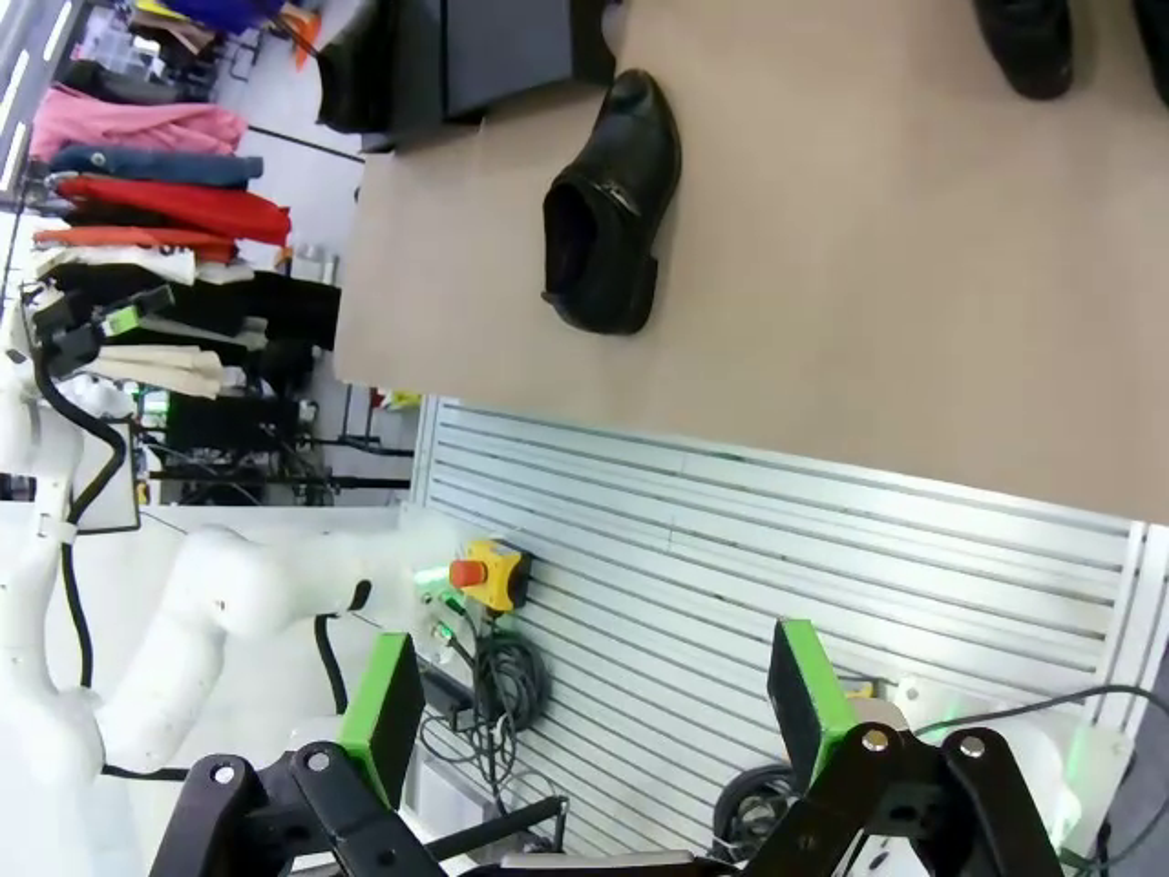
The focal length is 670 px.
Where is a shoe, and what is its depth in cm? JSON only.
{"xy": [607, 205], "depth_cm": 53.9}
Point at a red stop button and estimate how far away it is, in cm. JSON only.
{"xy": [470, 576], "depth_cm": 84.0}
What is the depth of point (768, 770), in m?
0.622
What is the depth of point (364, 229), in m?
0.981
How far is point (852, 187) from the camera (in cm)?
47.4
